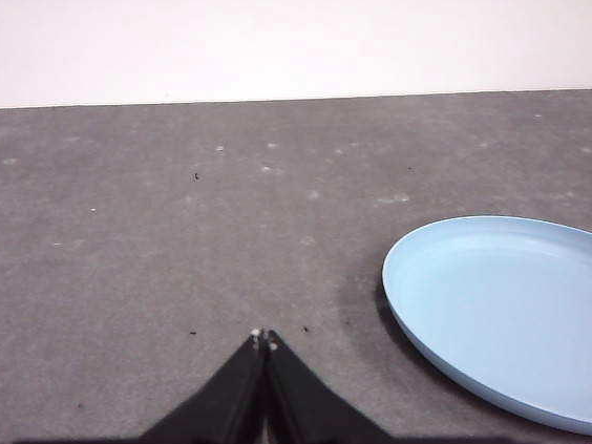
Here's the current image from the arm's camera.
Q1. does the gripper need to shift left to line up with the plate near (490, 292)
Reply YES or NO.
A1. NO

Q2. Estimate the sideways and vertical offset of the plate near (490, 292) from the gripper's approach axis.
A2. right by 15.8 centimetres and down by 7.2 centimetres

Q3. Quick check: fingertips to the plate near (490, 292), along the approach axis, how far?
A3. 18.8 centimetres

